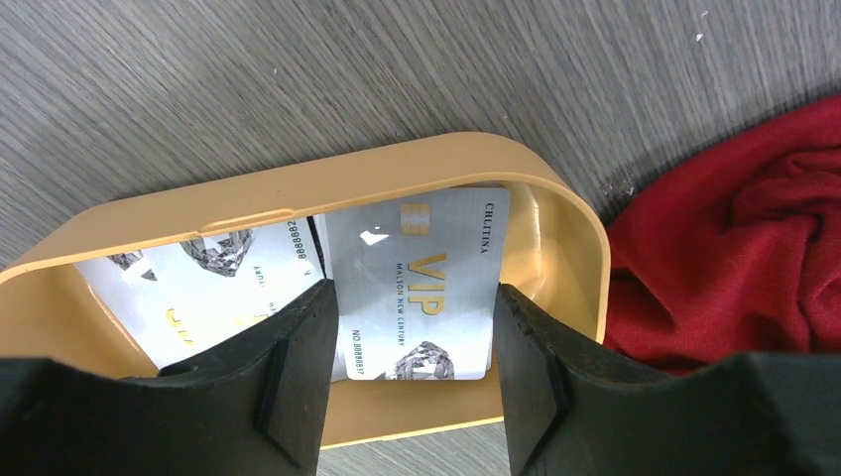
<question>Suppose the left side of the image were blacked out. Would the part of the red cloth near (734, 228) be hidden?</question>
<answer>no</answer>
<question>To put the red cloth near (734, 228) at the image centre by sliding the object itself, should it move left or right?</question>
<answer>left</answer>
